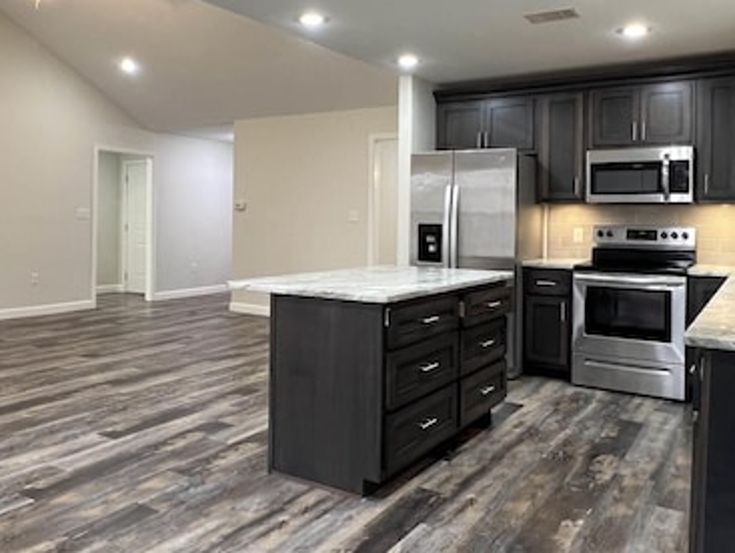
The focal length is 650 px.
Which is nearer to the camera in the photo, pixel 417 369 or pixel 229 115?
pixel 417 369

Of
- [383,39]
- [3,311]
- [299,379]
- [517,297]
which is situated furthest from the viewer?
[3,311]

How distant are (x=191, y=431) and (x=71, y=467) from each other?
69 centimetres

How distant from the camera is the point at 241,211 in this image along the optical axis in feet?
27.2

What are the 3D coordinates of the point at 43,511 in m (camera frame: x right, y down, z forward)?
(-1.31, 0.94, 2.72)

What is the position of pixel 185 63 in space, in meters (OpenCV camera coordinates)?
(-2.03, -2.38, 7.05)

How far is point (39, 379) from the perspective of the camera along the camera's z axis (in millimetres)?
4830

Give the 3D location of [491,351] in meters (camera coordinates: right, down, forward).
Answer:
(0.71, 0.42, 3.80)

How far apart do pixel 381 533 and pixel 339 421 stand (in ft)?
1.74

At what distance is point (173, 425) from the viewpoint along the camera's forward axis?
3.81 m

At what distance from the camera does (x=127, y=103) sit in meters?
8.47

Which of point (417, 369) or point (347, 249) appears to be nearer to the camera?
point (417, 369)

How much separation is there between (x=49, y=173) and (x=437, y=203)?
17.1 feet

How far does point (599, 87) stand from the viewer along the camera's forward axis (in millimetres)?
4897

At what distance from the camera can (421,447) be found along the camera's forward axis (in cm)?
313

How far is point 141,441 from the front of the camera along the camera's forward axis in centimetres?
355

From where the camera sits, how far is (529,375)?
202 inches

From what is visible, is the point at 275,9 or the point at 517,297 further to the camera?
the point at 517,297

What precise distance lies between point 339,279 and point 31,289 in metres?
5.90

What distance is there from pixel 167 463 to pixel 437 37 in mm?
2947

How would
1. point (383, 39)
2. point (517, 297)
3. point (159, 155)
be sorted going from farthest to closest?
1. point (159, 155)
2. point (517, 297)
3. point (383, 39)

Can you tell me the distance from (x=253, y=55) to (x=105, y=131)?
298 cm

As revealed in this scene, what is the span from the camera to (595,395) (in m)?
4.60
